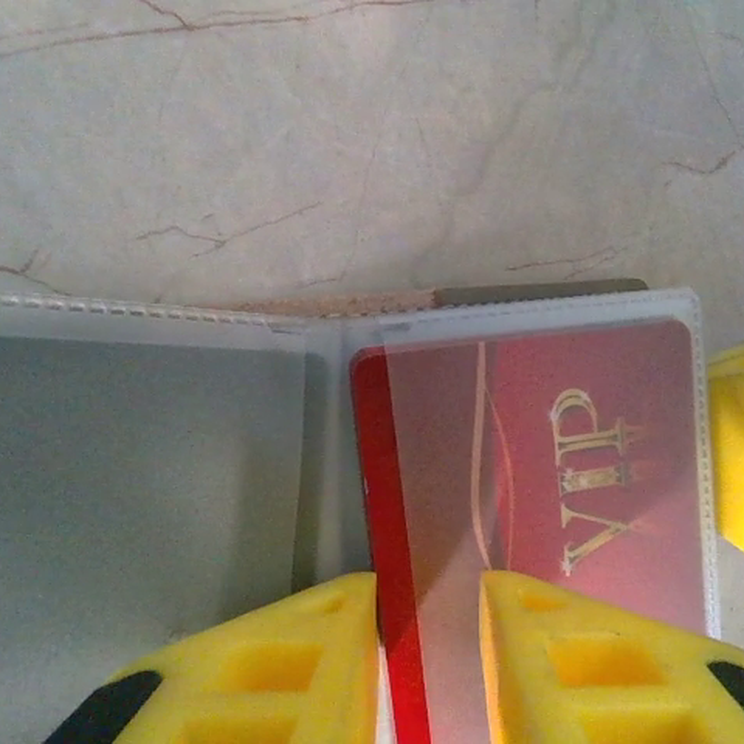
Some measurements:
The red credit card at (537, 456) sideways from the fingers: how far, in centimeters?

right by 1.7 cm

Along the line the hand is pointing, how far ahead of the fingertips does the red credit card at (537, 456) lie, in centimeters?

1.3 cm

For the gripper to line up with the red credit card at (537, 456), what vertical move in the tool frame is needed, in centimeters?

up by 1.8 cm

